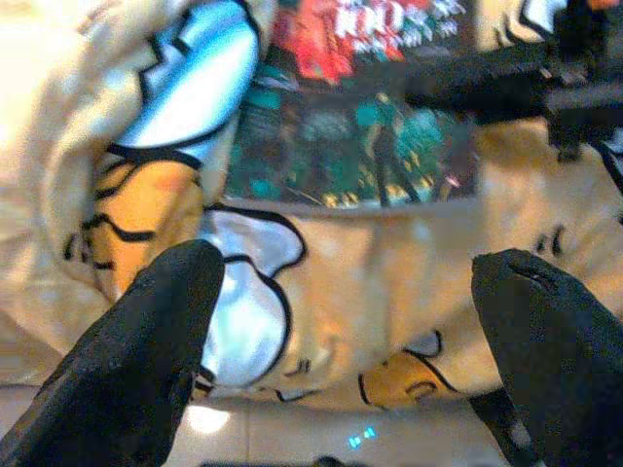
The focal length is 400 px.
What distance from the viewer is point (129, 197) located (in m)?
0.213

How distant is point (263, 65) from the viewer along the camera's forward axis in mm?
255

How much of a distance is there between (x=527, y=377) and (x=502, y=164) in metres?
0.184

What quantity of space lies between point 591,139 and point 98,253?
256 millimetres

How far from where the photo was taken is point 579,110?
16.1cm

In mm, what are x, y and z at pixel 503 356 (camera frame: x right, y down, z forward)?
(41, 26, 85)

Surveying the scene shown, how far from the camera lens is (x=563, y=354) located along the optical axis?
0.068 m

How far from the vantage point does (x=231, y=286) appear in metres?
0.253

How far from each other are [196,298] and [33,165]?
0.165 metres

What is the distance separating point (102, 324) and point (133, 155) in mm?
167

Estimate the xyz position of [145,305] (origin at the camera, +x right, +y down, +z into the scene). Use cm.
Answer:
(-3.0, 1.2, 6.9)

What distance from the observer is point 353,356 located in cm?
30.6

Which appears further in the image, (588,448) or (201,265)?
(201,265)

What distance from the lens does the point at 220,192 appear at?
0.779ft

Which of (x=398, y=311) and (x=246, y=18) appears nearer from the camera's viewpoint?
(x=246, y=18)

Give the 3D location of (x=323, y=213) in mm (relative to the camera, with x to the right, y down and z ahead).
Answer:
(5, -12, 233)

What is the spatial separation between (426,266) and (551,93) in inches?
4.86

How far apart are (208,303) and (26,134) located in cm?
16.2

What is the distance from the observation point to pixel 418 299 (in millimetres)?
275

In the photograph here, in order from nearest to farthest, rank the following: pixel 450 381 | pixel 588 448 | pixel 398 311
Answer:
pixel 588 448
pixel 398 311
pixel 450 381

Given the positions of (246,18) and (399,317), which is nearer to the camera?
(246,18)

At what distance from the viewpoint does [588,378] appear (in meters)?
0.062

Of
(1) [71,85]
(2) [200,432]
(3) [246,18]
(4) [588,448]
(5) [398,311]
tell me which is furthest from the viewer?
(2) [200,432]
